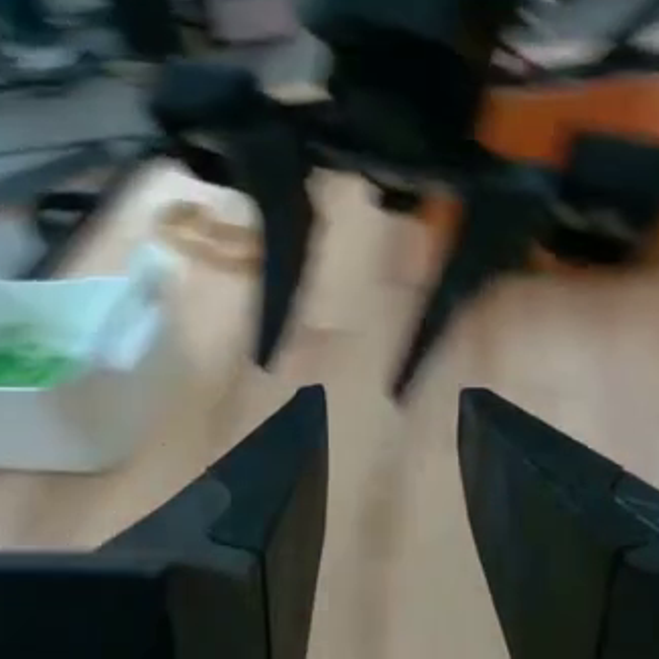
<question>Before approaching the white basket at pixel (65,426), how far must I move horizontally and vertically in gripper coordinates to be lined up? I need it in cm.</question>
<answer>left 16.3cm, then down 13.8cm</answer>
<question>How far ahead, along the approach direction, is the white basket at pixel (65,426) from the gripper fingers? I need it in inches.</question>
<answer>8.9in</answer>
